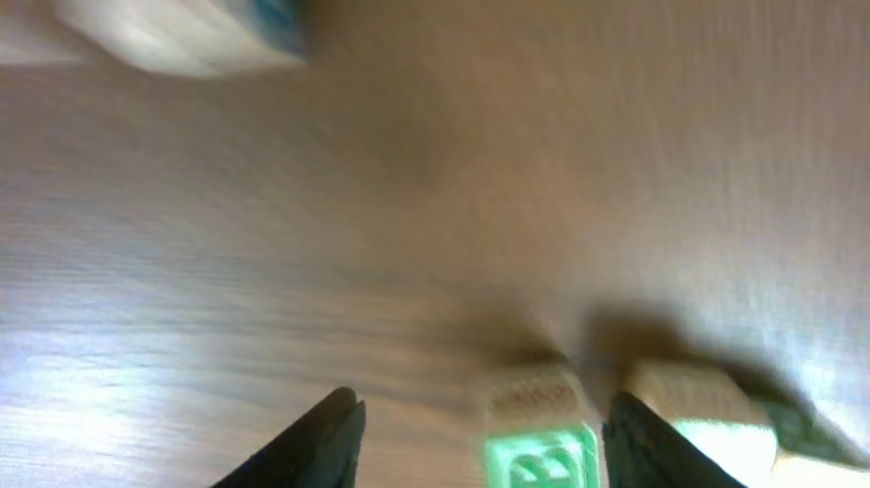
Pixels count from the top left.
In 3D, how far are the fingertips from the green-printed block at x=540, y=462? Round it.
2 inches
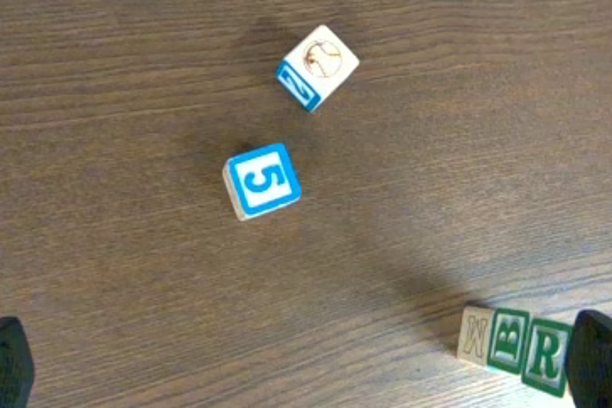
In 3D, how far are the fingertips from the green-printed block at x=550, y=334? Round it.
7 inches
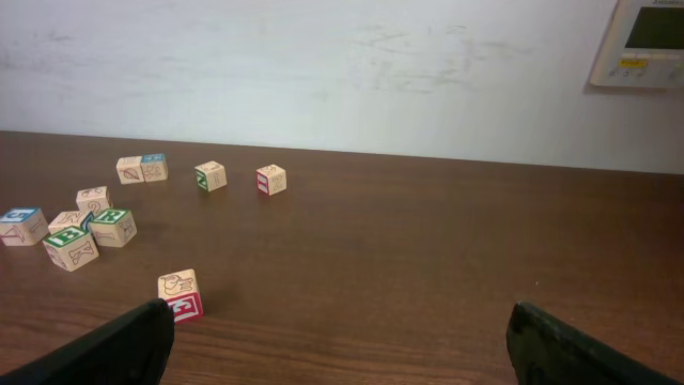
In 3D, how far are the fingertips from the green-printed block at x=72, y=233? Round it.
15 inches
